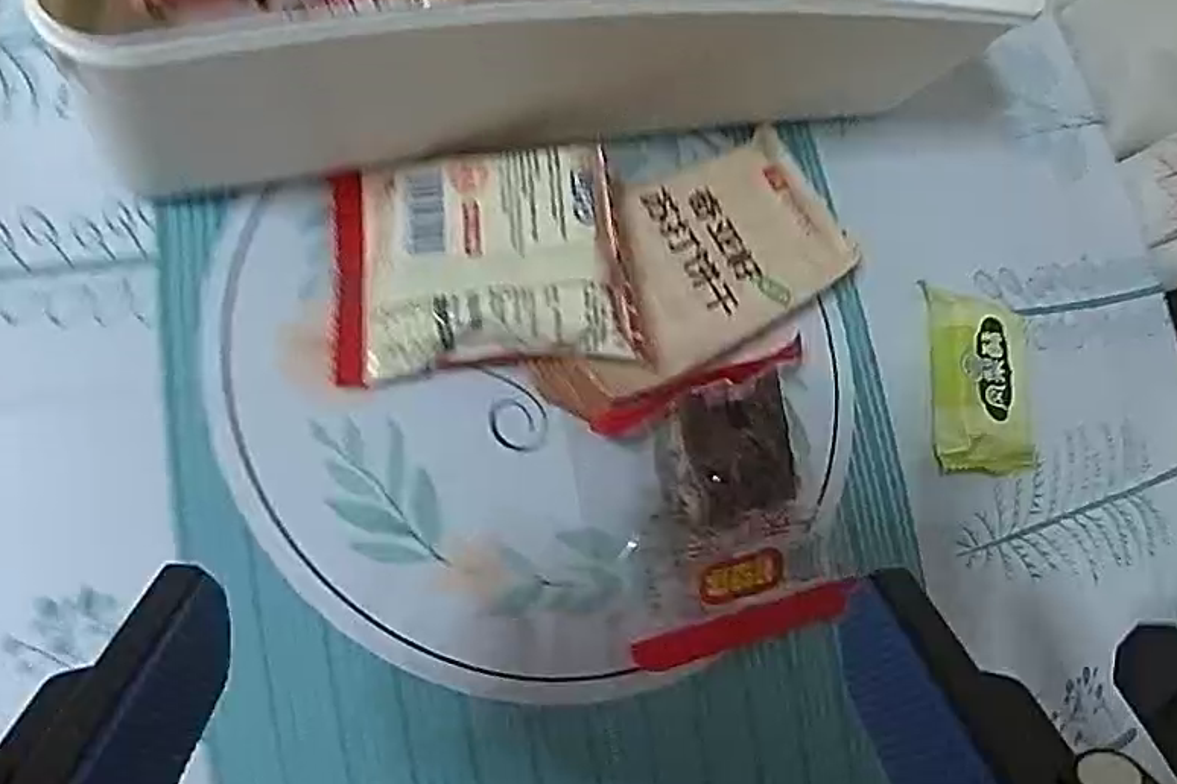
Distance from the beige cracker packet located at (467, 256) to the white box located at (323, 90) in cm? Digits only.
6.3
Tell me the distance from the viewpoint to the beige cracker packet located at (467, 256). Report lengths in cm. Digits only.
25.4
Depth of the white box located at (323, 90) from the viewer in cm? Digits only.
21.5
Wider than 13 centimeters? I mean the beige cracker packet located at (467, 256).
no
